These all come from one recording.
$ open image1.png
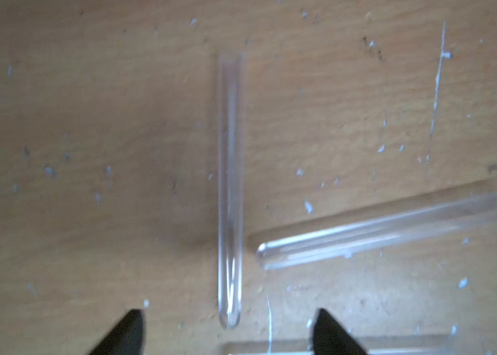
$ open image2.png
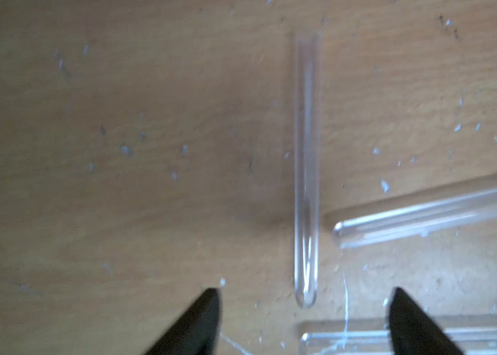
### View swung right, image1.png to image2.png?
no

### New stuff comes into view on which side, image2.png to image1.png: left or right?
right

